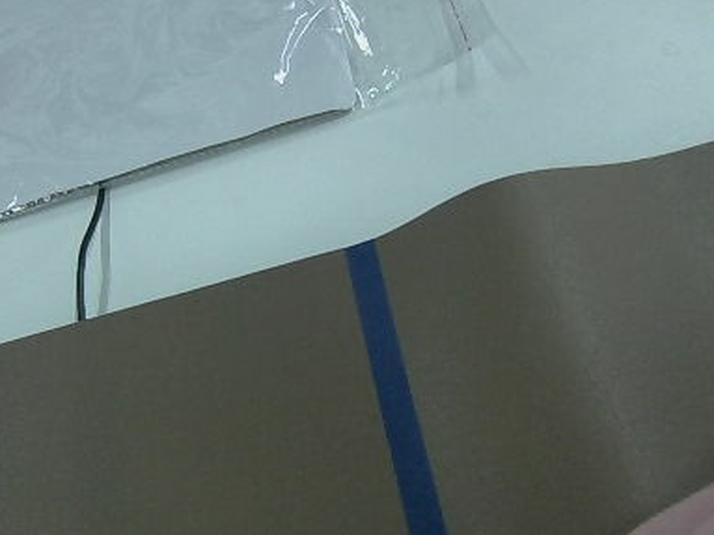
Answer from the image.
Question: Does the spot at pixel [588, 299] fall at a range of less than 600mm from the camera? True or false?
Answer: true

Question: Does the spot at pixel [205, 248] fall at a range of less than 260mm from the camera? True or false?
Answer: false

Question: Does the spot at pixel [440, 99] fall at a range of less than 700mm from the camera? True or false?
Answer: true

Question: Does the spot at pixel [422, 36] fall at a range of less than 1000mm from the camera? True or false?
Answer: true

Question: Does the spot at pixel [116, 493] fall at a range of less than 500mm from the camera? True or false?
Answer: true

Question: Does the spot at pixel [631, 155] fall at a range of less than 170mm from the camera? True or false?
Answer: false

